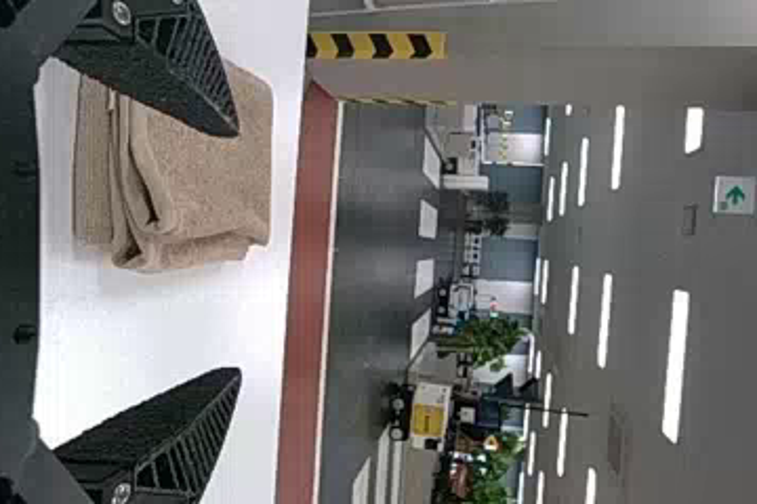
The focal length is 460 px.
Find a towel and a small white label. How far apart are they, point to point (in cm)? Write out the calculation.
Towel: pixel (171, 194), depth ≈ 33.9 cm
Small white label: pixel (734, 187), depth ≈ 275.2 cm
Difference in the image plane ≈ 212.1 cm
Depth difference = 275.2 − 33.9 = 241.3 cm
Total distance = √(difference in the image plane² + depth difference²) = √(212.1² + 241.3²) = 321.3 cm
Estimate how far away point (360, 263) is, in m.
4.005
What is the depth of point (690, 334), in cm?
361.4
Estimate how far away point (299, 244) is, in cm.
278.5
